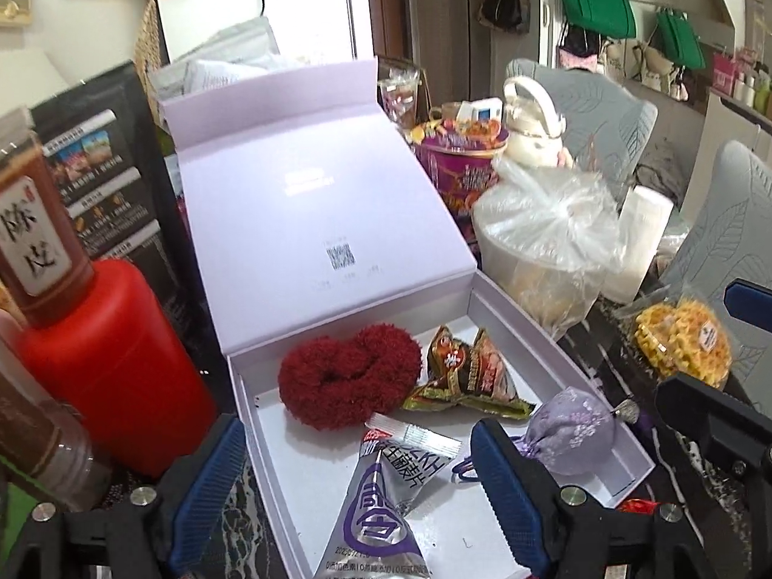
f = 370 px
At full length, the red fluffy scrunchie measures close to 101 mm.
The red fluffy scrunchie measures 59 mm across.
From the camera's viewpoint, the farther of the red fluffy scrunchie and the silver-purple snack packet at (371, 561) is the red fluffy scrunchie.
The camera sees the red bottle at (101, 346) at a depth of 168 mm.
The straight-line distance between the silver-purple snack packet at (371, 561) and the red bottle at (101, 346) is 184 mm.
